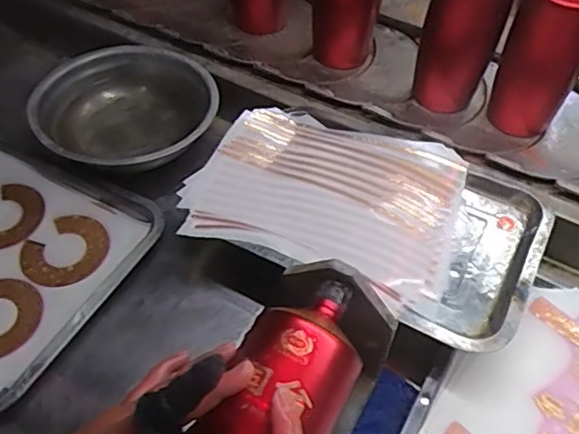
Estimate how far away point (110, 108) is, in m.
0.68
